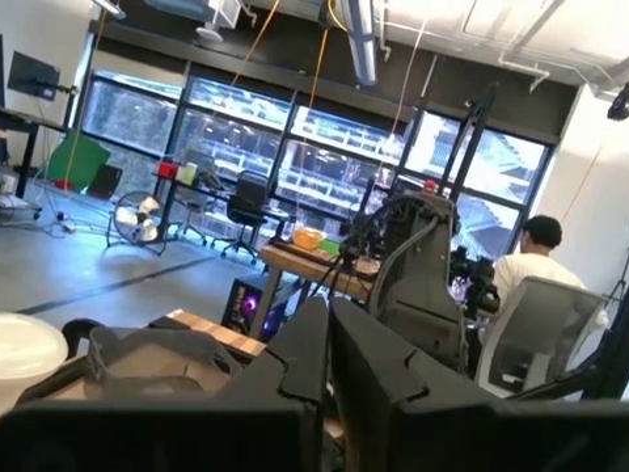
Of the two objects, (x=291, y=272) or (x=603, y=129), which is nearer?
(x=291, y=272)

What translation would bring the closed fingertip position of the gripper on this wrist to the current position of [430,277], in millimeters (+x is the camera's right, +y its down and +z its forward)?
(101, 17, 281)

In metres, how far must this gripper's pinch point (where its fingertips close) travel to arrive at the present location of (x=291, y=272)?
1.937

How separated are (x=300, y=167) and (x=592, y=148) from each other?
2.863m

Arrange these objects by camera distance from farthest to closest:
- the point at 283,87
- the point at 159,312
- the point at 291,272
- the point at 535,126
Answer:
the point at 283,87
the point at 535,126
the point at 159,312
the point at 291,272

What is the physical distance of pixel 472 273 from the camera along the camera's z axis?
81.11 inches

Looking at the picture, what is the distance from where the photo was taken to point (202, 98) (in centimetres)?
495.7

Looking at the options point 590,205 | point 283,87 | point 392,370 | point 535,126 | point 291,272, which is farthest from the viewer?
point 283,87

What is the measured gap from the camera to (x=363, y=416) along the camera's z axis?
0.249 feet

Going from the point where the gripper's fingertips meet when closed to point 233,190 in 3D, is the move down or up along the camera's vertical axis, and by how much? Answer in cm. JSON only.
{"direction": "up", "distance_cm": 49.6}

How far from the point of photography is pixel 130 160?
5066 mm

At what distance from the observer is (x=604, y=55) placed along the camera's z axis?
152.09 inches

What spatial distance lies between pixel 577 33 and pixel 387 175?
2020 millimetres

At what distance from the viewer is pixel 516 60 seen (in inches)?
170.12

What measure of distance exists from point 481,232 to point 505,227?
0.234 m

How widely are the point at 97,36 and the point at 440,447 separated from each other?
609.6 centimetres

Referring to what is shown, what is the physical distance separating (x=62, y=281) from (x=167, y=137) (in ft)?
8.524

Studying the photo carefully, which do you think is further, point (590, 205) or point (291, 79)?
point (291, 79)

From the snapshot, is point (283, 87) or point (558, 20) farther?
point (283, 87)

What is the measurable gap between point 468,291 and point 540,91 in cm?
338.7

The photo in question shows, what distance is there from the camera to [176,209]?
487.3 centimetres

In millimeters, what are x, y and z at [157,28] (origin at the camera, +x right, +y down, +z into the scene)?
(-1882, -2491, 4973)

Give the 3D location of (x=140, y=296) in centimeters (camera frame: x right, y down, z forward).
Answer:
(-130.4, 45.7, 309.9)

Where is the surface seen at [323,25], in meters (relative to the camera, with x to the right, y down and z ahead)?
(0.081, -2.187, 4.425)

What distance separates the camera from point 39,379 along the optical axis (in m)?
0.326

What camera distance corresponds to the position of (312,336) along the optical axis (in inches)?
3.15

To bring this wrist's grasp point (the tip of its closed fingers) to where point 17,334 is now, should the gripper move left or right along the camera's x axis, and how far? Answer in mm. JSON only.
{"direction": "left", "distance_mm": 262}
